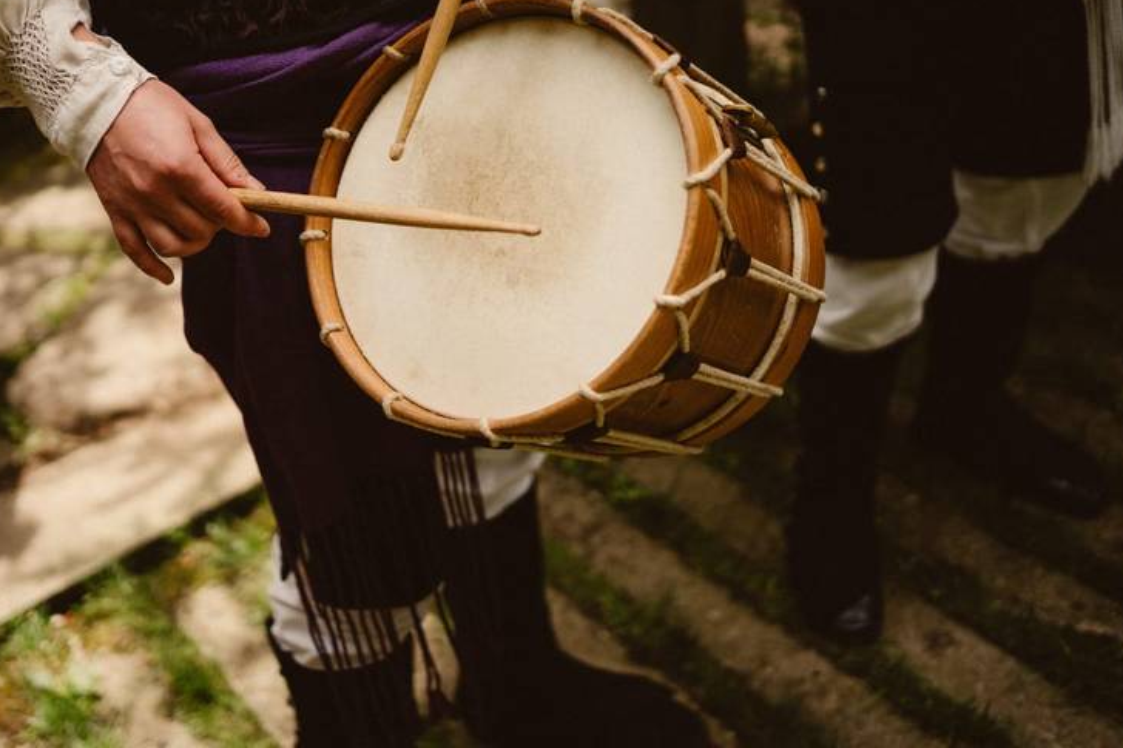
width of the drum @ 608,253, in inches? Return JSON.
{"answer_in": 13.8}

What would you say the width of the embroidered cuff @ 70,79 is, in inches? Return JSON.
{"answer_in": 4.4}

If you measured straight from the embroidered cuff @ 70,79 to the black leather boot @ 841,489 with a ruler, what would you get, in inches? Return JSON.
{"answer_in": 42.8}

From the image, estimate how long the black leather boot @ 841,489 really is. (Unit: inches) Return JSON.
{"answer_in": 13.2}

